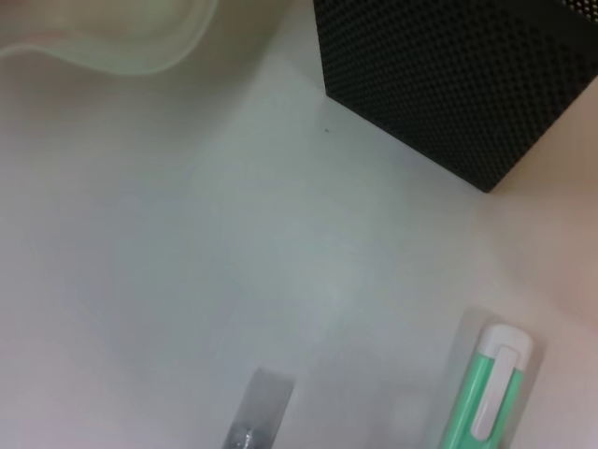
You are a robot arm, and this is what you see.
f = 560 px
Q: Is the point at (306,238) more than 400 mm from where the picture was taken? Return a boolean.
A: false
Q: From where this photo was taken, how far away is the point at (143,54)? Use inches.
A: 8.7 in
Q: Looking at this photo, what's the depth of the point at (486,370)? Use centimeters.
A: 19.0 cm
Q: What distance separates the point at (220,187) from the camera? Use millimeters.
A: 209 mm
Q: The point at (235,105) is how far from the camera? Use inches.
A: 8.5 in
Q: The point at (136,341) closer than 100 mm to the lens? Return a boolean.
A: false
